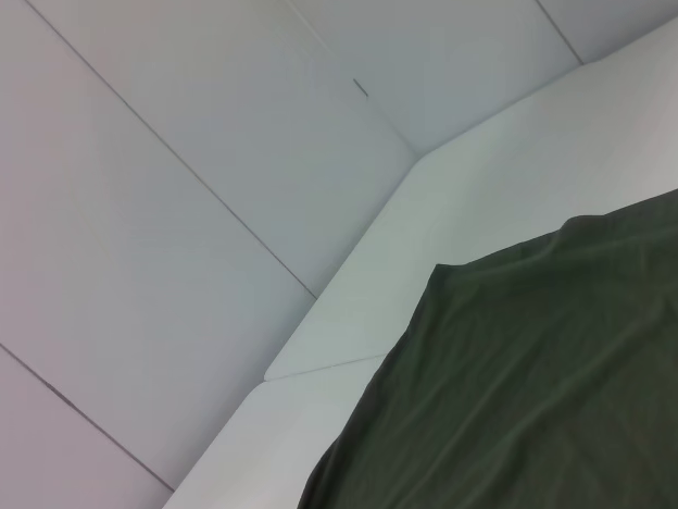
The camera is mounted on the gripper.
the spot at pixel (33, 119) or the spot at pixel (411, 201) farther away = the spot at pixel (411, 201)
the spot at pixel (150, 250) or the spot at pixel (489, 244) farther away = the spot at pixel (150, 250)
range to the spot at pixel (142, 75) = 1.070 m
